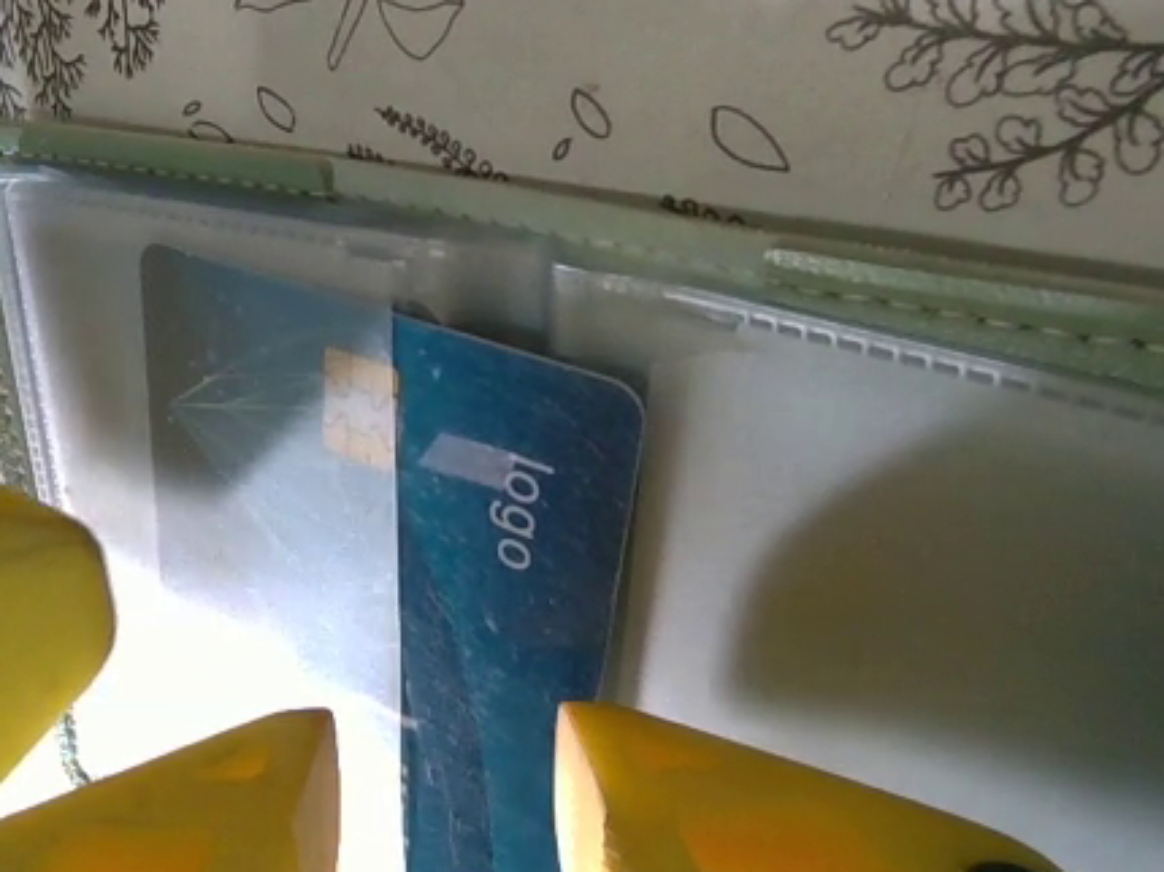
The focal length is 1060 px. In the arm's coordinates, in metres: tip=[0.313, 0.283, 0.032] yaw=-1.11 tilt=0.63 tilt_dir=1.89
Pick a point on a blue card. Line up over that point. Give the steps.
Blue card: at (510, 518)
Spot straight below the gripper: (512, 692)
Gap right in the picture ≈ -0.001 m
Gap up in the picture ≈ 0.019 m
Picture right, in the arm's axes = (cos(yaw), sin(yaw)) = (cos(-1.11), sin(-1.11)) = (0.445, -0.896)
Picture up, in the arm's axes = (-sin(yaw), cos(yaw)) = (0.896, 0.445)
Move = gap right * picture right + gap up * picture up = -0.001 * (0.445, -0.896) + 0.019 * (0.896, 0.445) = (0.017, 0.009) m
Target = tip + move = (0.313, 0.283) + (0.017, 0.009) = (0.330, 0.292) m
Length of the move = sqrt(0.017^2 + 0.009^2) = 0.019 m
Lined up before the move (within 0.02 m)? 0.019 < 0.02, so yes
